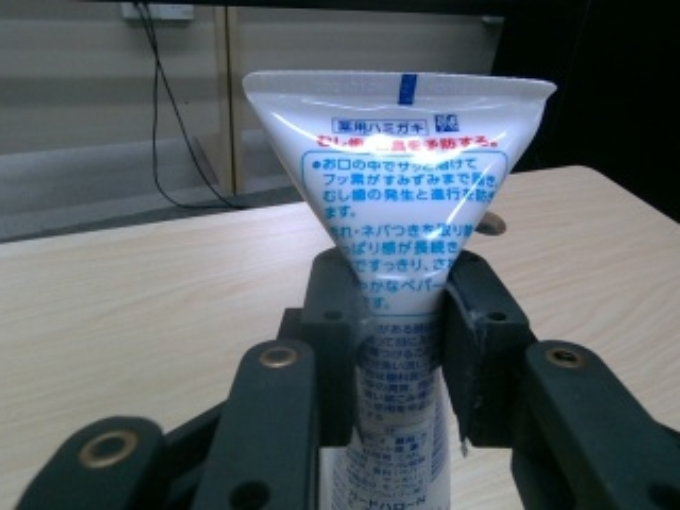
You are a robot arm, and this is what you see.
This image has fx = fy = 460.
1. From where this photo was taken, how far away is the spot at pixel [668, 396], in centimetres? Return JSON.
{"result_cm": 34.6}
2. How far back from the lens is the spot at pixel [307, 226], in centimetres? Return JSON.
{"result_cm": 46.4}
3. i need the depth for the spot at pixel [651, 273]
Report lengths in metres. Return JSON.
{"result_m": 0.466}
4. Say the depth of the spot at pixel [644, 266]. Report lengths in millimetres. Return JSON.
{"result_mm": 474}
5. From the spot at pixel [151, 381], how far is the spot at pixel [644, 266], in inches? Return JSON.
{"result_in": 19.0}
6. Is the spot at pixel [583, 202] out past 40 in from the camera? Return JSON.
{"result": false}
